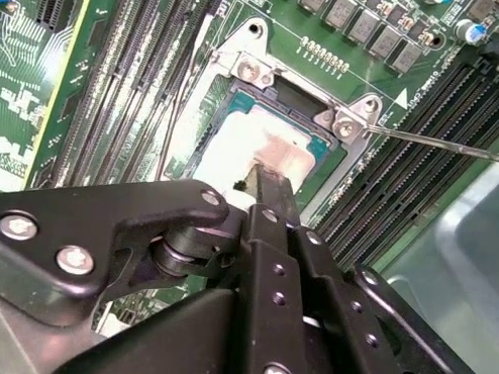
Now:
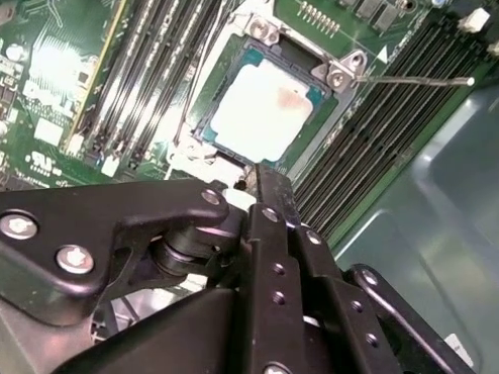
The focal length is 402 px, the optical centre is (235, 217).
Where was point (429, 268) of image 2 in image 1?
hidden
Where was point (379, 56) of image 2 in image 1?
[397, 100]
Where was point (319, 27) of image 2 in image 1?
[324, 67]
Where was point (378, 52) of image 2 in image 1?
[396, 96]
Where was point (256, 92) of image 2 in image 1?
[245, 143]
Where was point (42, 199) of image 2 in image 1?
on the gripper
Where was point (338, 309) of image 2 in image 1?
on the gripper
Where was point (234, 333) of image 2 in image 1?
on the gripper
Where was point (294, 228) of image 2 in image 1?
on the gripper
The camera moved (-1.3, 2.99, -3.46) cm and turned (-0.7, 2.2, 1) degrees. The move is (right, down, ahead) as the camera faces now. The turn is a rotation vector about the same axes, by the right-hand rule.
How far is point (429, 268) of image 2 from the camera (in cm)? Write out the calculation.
In image 1: hidden, so can't triangulate
Depth by eye ≈ 18.9 cm
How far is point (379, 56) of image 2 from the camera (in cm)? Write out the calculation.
In image 1: (397, 100)
Lens distortion: small
Without the rotation = (397, 100) rotated by (0.7, -2.2, -1) degrees = (378, 94)
Disparity in y = 94 - 56 = 38 px
Pixels from centre = 94 - 217 = -123 px
Depth = (focal length × move down - pixels from centre × move ahead) / disparity = (402 × 2.99 - (-123) × (-3.46)) / 38 = (1201.98 - 425.58) / 38 = 776.4 / 38 = 20.4 cm
